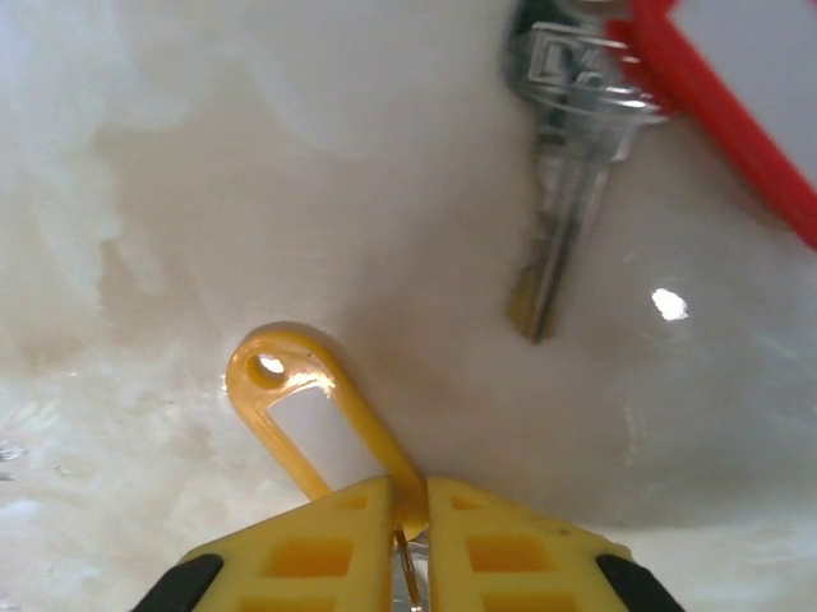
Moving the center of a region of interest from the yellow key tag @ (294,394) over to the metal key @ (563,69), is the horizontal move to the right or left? Right
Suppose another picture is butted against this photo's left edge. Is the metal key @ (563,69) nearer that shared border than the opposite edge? No
